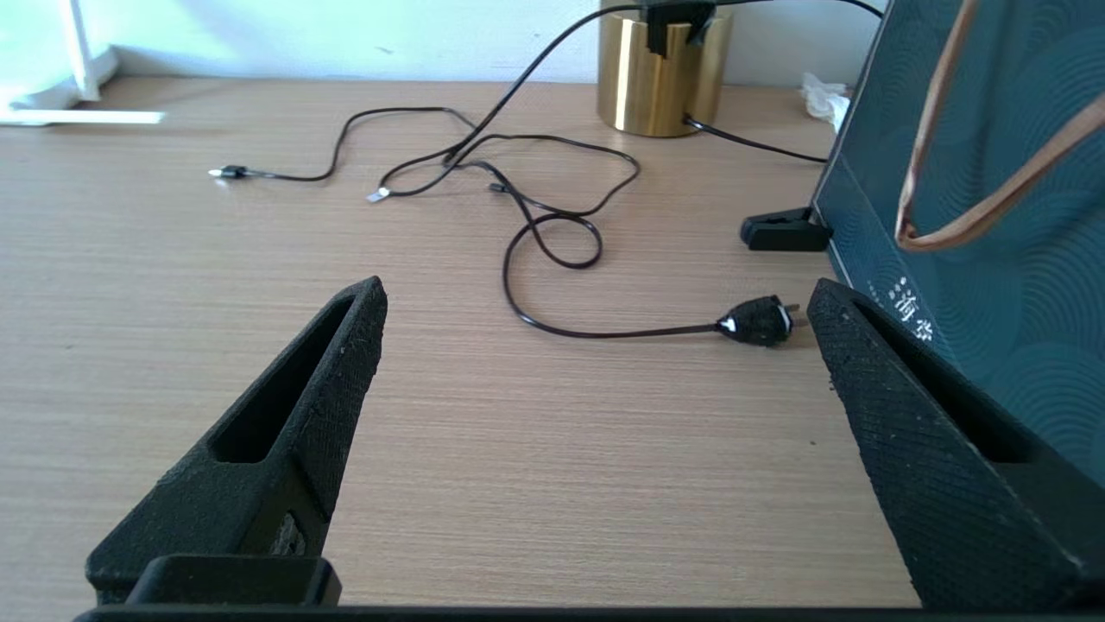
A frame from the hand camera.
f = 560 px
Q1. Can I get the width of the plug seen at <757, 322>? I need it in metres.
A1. That'd be about 0.030 m.

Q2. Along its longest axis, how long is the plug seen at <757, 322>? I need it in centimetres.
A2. I'd guess 4.6 cm.

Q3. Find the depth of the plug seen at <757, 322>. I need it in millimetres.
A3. About 345 mm.

